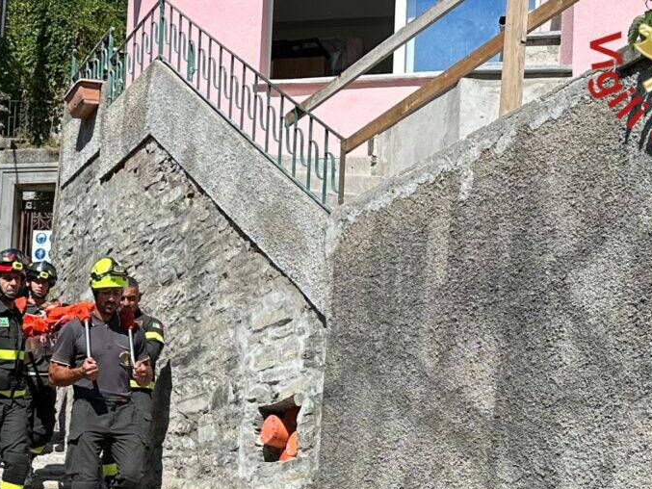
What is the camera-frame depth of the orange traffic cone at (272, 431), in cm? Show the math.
Edges: (274, 414), (274, 447)
Actual span across the line of sight: about 19.9 cm
Span in the image = 447 - 414 = 33 px
Focal length: about 1430 px
Distance = focal length * actual span / span in the image = 1430 * 19.9 / 33 = 862.3 cm
